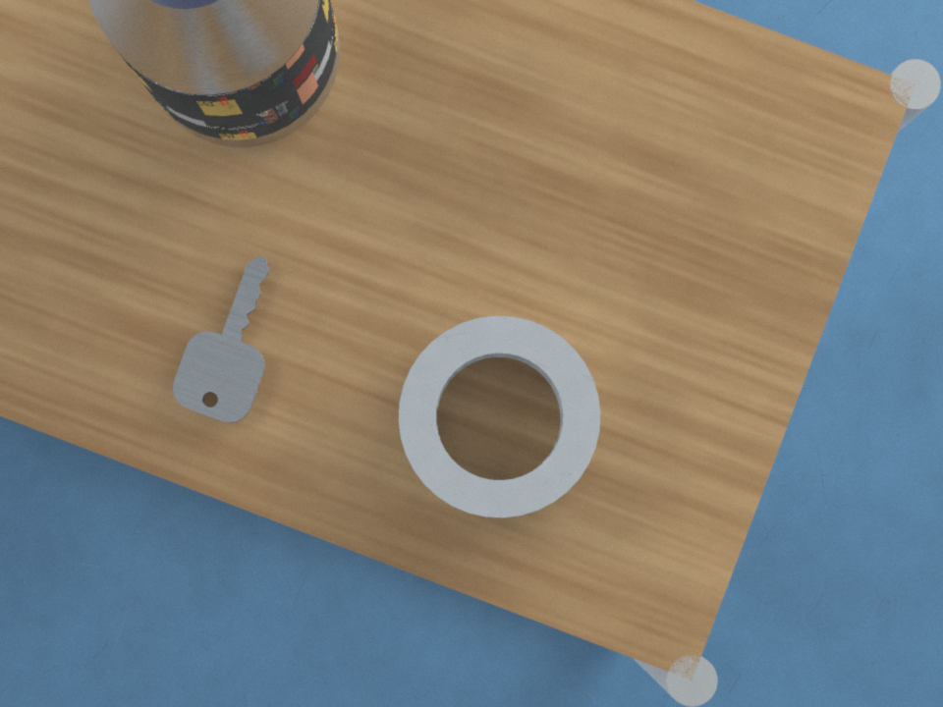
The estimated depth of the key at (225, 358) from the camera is 66.5 centimeters.
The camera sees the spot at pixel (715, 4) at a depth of 100.5 centimeters.
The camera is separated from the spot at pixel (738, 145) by 67.1 centimeters.
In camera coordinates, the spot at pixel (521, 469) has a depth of 66.7 centimeters.
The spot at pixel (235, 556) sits 99.2 centimeters from the camera.
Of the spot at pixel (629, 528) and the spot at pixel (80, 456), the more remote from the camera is the spot at pixel (80, 456).
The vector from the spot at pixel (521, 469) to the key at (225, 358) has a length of 8.1 centimeters.
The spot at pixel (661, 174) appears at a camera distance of 67.1 centimeters.
